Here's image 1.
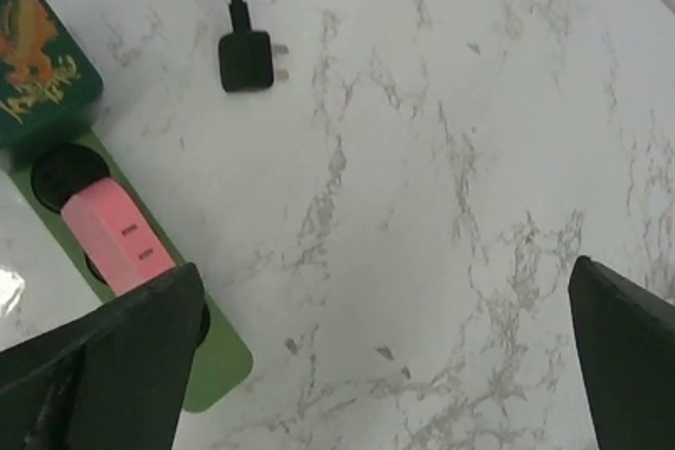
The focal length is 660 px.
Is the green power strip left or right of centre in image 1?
left

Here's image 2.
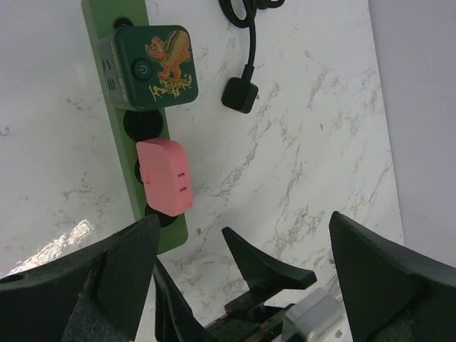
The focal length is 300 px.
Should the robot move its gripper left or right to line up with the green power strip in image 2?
left

